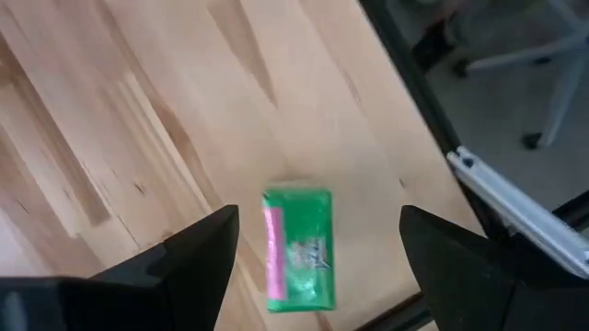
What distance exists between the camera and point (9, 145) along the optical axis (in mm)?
286

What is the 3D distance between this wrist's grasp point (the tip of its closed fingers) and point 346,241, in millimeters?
212

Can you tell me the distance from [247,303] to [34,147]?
0.26 meters

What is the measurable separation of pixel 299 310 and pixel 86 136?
10.42 inches

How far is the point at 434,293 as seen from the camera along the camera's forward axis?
85 mm

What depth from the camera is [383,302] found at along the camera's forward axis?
0.31m

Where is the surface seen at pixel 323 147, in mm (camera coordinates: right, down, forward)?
(28, -21, 307)

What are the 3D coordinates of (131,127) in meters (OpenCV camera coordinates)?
(-0.164, -0.040, 0.294)

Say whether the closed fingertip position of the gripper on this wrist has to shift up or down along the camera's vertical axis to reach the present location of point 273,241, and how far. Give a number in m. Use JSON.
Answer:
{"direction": "down", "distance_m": 0.025}

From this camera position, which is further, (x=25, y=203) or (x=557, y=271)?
(x=25, y=203)

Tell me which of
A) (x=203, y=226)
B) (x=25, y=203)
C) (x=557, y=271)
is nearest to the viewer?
(x=557, y=271)

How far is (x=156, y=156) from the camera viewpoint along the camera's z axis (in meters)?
0.30

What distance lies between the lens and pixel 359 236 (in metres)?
0.31

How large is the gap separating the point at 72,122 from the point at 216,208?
0.16m

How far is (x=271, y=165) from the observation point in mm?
304

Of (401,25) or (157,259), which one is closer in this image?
(157,259)

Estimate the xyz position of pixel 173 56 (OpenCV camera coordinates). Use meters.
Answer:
(-0.123, -0.112, 0.297)

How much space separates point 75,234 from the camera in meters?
0.29

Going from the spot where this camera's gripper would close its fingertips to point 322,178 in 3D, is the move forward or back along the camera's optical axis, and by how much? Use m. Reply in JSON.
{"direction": "forward", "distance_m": 0.198}

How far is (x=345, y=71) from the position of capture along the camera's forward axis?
308 mm

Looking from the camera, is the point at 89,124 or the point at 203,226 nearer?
the point at 203,226

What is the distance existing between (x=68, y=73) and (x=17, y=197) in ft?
0.43

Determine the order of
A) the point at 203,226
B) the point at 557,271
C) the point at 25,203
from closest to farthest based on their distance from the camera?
the point at 557,271, the point at 203,226, the point at 25,203

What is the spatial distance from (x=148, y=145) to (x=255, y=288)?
7.06 inches

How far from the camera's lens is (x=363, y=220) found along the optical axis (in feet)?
1.02

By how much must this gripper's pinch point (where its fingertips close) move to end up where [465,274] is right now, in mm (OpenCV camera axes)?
(31, 7, -37)

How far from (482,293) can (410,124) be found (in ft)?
0.88
